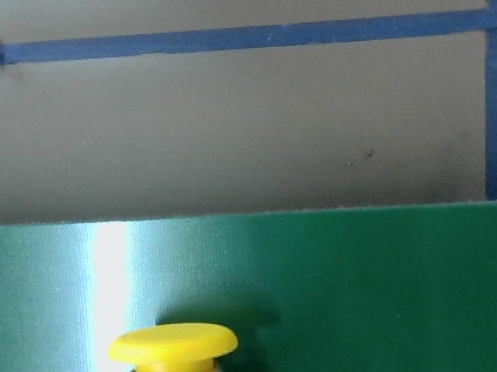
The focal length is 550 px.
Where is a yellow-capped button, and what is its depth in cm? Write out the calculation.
Pixel: (167, 352)
Endpoints: (111, 356), (234, 349)
Span in the image = sqrt((234 - 111)^2 + (356 - 349)^2) = 123 px
Actual span ≈ 3.9 cm
Depth = focal length * actual span / span in the image = 550 * 3.9 / 123 = 17.4 cm
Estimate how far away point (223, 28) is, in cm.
25.8
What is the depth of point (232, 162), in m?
0.257
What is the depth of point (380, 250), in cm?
17.7
